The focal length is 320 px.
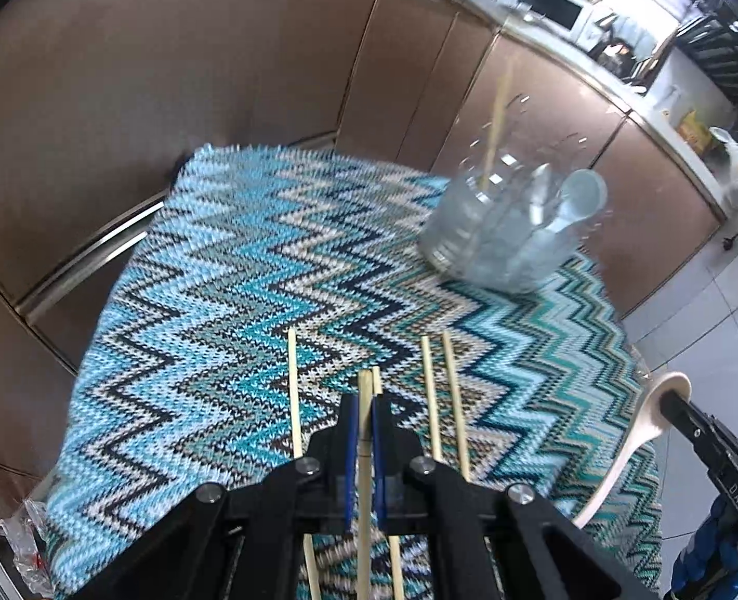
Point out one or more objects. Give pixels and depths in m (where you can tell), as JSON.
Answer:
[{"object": "tiled floor", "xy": [708, 323]}, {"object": "zigzag cloth", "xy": [246, 291], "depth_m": 0.233}]

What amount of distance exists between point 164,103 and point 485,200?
0.328 meters

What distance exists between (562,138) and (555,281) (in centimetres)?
69.6

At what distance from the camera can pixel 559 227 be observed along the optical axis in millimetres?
244

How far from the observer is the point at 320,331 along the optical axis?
0.231 m

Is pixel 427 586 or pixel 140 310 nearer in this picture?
pixel 427 586

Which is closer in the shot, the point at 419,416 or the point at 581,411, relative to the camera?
the point at 419,416

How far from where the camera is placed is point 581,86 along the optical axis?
602 mm

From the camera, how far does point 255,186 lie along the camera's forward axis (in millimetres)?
304

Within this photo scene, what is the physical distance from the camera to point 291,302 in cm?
23.8

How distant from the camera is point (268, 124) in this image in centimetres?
38.8

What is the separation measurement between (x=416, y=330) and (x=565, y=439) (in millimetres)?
174

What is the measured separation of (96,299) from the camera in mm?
293

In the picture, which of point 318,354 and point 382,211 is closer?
point 318,354

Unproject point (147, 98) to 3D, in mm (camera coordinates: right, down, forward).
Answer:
(-218, -206, 211)

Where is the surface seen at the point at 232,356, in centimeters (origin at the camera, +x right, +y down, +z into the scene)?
(-9.4, 3.8, 20.2)

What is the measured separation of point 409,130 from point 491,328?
662mm

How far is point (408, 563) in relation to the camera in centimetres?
14.8
